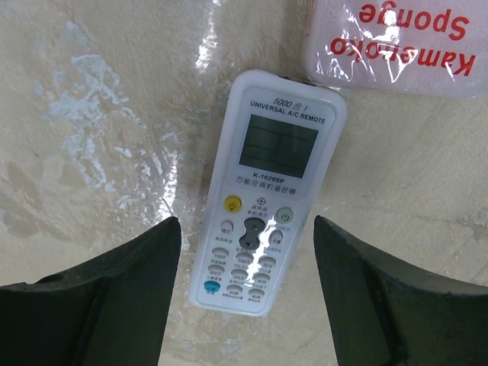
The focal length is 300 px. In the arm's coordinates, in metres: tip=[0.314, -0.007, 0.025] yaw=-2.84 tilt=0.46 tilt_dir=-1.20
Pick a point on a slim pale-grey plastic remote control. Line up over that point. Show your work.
Slim pale-grey plastic remote control: pixel (278, 145)
Where the gripper would land: (247, 223)
Offset right in the image ~ 0.014 m
Offset up in the image ~ 0.042 m
Image right, in the arm's axes = (cos(yaw), sin(yaw)) = (cos(-2.84), sin(-2.84)) = (-0.955, -0.297)
Image up, in the arm's axes = (-sin(yaw), cos(yaw)) = (0.297, -0.955)
Move = offset right * image right + offset up * image up = 0.014 * (-0.955, -0.297) + 0.042 * (0.297, -0.955) = (-0.001, -0.044) m
Target = tip + move = (0.314, -0.007) + (-0.001, -0.044) = (0.313, -0.051) m
Distance to move = sqrt((-0.001)**2 + (-0.044)**2) = 0.044 m
Lined up before moving (within 0.02 m)? 0.044 >= 0.02, so no
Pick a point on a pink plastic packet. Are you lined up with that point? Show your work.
Pink plastic packet: pixel (404, 38)
Where the gripper would land: (247, 223)
Offset right in the image ~ 0.056 m
Offset up in the image ~ 0.083 m
Image right, in the arm's axes = (cos(yaw), sin(yaw)) = (cos(-2.84), sin(-2.84)) = (-0.955, -0.297)
Image up, in the arm's axes = (-sin(yaw), cos(yaw)) = (0.297, -0.955)
Move = offset right * image right + offset up * image up = 0.056 * (-0.955, -0.297) + 0.083 * (0.297, -0.955) = (-0.029, -0.096) m
Target = tip + move = (0.314, -0.007) + (-0.029, -0.096) = (0.285, -0.103) m
Distance to move = sqrt((-0.029)**2 + (-0.096)**2) = 0.100 m
Lined up (within 0.02 m)? 0.100 >= 0.02, so no
